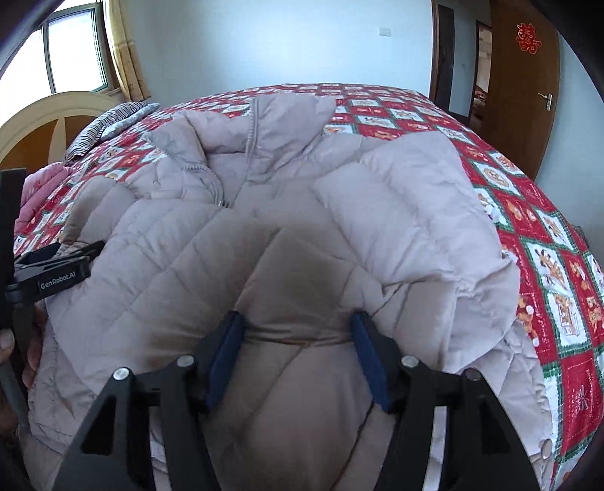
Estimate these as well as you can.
camera range gap the surface at (291,76) over the surface at (287,249) (centimeters)	140.0
the surface at (282,86) observed depth (centimeters)	88.7
depth reading for the surface at (430,108) (centimeters)	53.2
depth at the surface at (307,210) (centimeters)	15.6
the surface at (364,79) distance to camera (centimeters)	146.6
the surface at (375,80) z distance from camera (centimeters)	145.3
the surface at (291,76) to the surface at (287,249) straight line (centimeters)	208.5
Euclidean the surface at (282,86)–the surface at (364,79) (centimeters)	111.3
